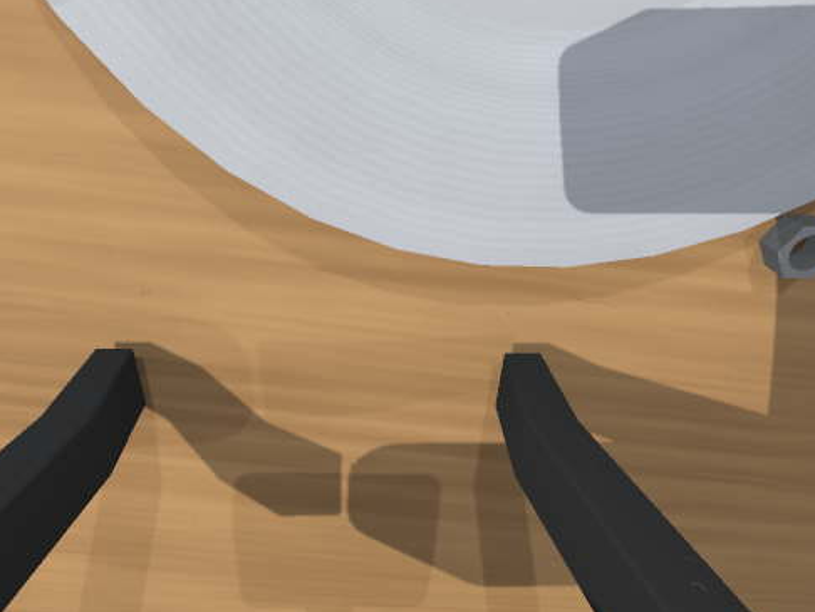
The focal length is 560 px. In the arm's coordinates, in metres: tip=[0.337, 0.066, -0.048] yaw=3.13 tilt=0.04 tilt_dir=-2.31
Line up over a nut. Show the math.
Nut: pixel (809, 254)
Spot straight below the gripper: (322, 364)
Gap right in the picture ≈ 0.114 m
Gap up in the picture ≈ 0.033 m
Picture right, in the arm's axes = (cos(yaw), sin(yaw)) = (cos(3.13), sin(3.13)) = (-1.000, 0.012)
Picture up, in the arm's axes = (-sin(yaw), cos(yaw)) = (-0.012, -1.000)
Move = gap right * picture right + gap up * picture up = 0.114 * (-1.000, 0.012) + 0.033 * (-0.012, -1.000) = (-0.114, -0.032) m
Target = tip + move = (0.337, 0.066) + (-0.114, -0.032) = (0.223, 0.034) m
Distance to move = sqrt((-0.114)^2 + (-0.032)^2) = 0.118 m
Lined up to begin with (within 0.02 m)? 0.118 >= 0.02, so no
